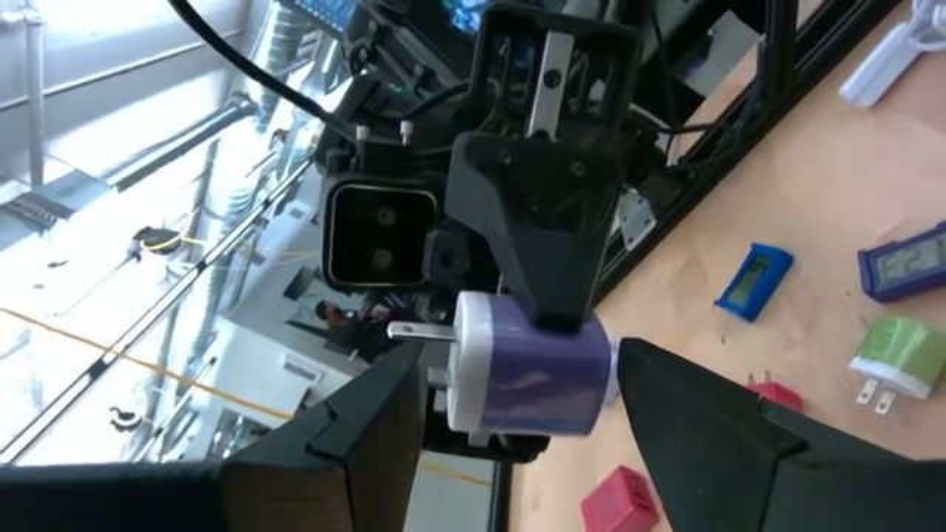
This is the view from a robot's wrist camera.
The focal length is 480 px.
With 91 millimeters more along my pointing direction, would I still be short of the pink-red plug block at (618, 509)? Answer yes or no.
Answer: yes
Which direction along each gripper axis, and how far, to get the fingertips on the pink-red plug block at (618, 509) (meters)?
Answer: right: 0.102 meters / down: 0.252 meters / forward: 0.195 meters
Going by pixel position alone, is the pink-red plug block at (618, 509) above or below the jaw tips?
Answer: below
